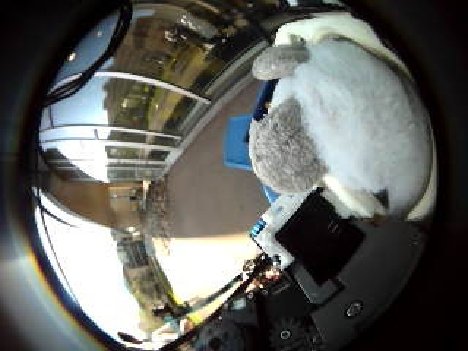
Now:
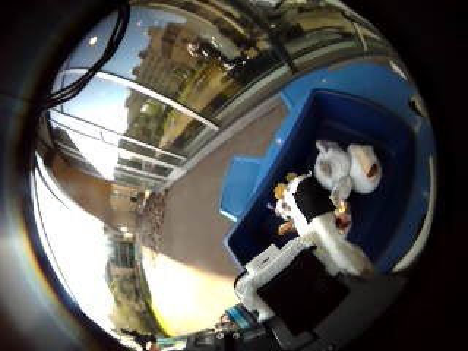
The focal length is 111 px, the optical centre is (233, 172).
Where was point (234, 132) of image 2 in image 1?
[224, 103]
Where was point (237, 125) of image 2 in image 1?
[226, 96]
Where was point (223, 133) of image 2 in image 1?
[214, 106]
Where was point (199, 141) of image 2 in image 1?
[193, 116]
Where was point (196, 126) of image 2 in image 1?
[186, 105]
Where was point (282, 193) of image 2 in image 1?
[270, 105]
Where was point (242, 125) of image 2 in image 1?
[230, 96]
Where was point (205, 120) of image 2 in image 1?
[195, 95]
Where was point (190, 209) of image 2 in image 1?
[194, 184]
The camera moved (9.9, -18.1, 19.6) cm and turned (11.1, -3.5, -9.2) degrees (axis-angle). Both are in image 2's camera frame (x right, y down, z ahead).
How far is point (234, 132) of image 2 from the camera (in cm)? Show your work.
Match in image 1: (224, 103)
Lens distortion: too large to triangulate
Depth by eye ≈ 165.1 cm
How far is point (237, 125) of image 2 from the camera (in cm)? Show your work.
Match in image 1: (226, 96)
Lens distortion: too large to triangulate
Depth by eye ≈ 152.1 cm
